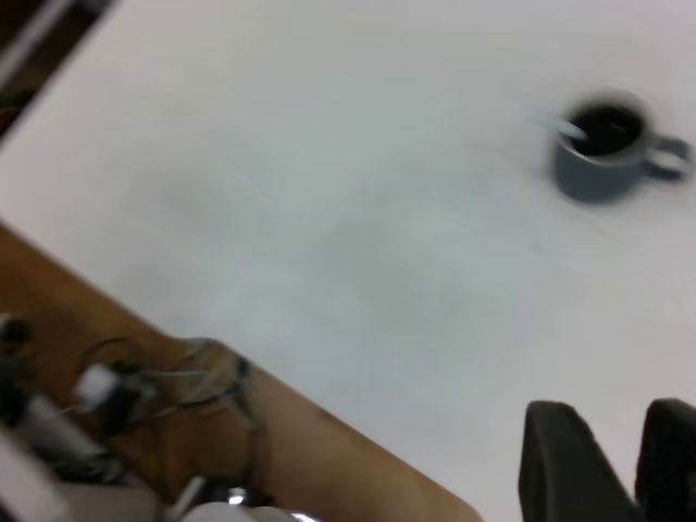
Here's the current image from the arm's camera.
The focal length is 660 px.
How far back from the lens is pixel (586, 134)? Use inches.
24.1in
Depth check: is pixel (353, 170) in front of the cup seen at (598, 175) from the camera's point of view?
no
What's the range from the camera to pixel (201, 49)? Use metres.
0.863m
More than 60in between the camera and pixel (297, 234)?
no
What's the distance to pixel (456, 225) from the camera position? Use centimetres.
67.7cm
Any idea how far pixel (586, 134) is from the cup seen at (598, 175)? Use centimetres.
4.3cm
